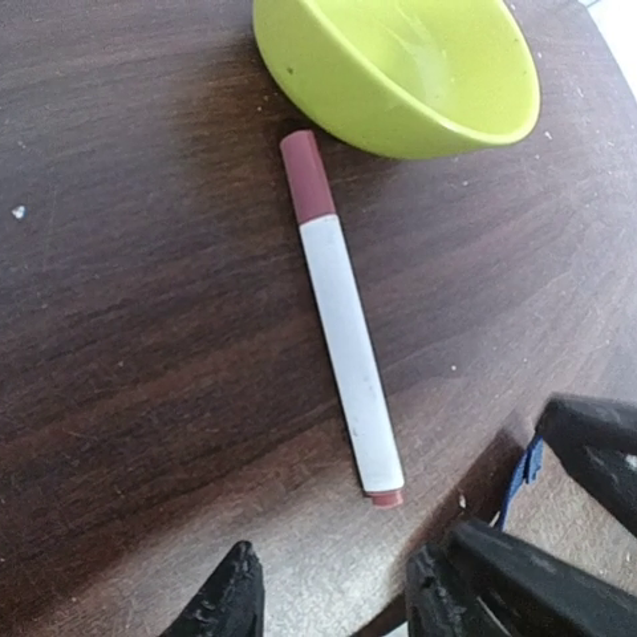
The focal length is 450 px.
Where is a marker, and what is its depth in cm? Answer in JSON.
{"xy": [344, 332], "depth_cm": 13.7}
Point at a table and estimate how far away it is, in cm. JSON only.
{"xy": [94, 332], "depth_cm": 10.4}
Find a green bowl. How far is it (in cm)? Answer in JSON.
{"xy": [406, 67], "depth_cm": 16.5}
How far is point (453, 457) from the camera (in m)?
0.16
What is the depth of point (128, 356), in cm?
10.8
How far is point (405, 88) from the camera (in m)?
0.16
